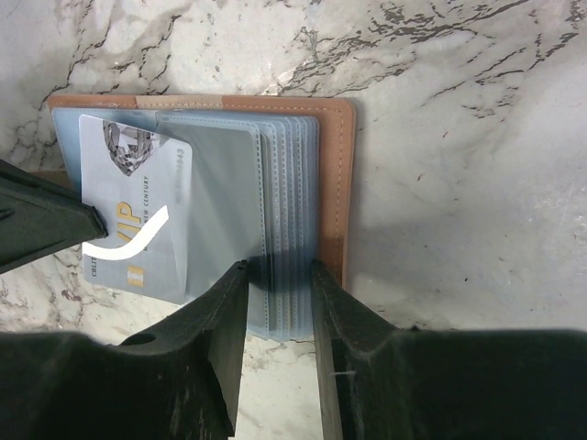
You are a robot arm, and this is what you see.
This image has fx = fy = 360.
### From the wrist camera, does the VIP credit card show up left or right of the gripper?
left

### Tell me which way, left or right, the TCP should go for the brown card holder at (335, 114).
Easy: right.

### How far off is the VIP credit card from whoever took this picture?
About 0.157m from the camera.

